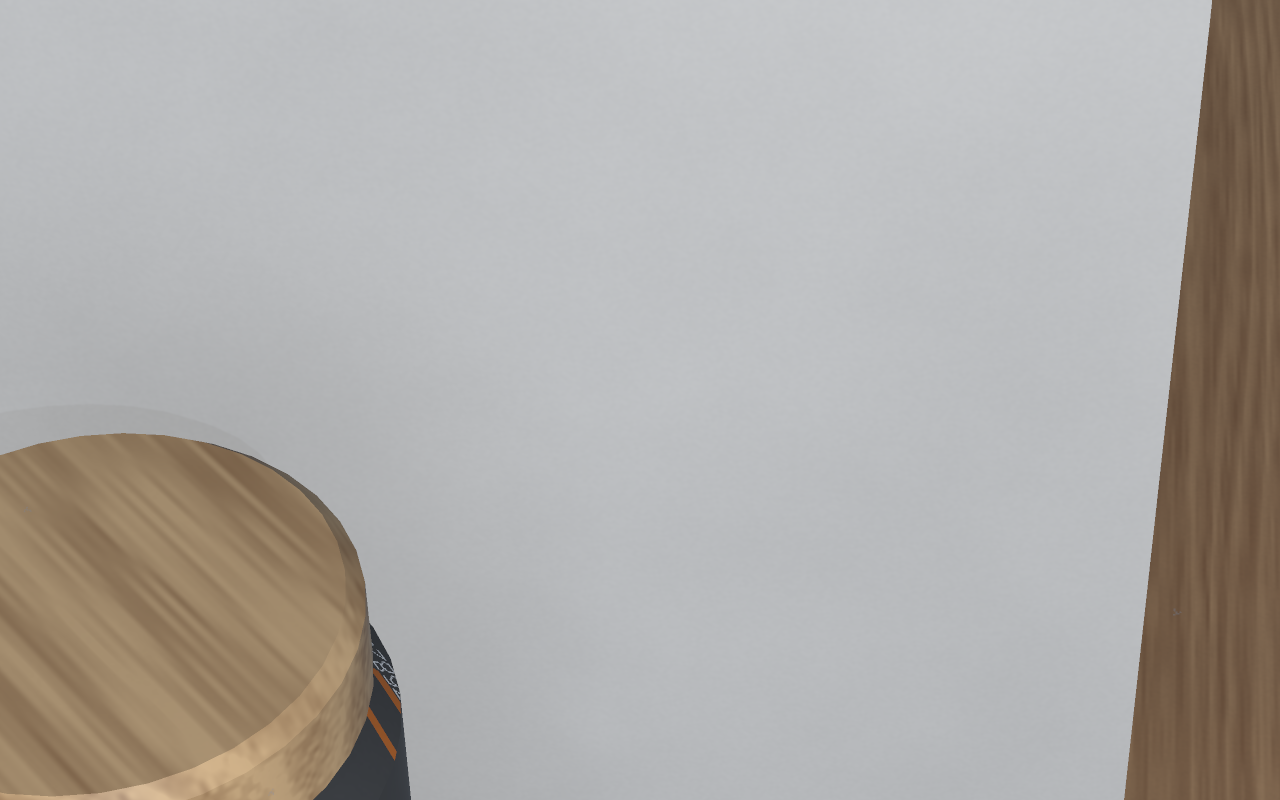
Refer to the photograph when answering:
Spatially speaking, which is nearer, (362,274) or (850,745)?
(362,274)

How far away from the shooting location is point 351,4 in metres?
0.364

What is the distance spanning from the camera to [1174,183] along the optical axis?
37.0 centimetres

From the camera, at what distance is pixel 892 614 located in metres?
0.419

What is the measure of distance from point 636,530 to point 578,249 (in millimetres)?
45

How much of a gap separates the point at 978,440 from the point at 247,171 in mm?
93

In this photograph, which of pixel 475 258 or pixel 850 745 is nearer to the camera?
pixel 475 258

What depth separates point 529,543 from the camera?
0.417 m

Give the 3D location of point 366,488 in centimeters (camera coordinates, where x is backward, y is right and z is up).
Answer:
(-41.3, -3.4, -1.1)

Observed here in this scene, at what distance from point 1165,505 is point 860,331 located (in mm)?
170

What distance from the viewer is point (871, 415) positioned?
39.7 centimetres

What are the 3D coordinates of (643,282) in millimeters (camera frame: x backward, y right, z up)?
(-387, 0, 14)

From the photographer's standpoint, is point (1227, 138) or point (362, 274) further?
point (1227, 138)

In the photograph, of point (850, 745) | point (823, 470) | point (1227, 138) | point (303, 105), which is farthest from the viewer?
point (1227, 138)

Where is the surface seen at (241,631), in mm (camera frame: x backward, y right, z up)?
(-351, -42, -25)

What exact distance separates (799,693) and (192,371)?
0.091m

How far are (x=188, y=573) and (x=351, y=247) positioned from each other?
4.9 centimetres

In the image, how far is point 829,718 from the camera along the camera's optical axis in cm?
43.3

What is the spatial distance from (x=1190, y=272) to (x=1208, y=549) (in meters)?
0.072

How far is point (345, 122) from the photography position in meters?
0.375

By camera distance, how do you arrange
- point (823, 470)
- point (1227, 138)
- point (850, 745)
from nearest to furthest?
point (823, 470)
point (850, 745)
point (1227, 138)

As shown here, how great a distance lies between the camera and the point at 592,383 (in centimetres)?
39.8

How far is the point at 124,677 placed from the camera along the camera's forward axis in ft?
1.136
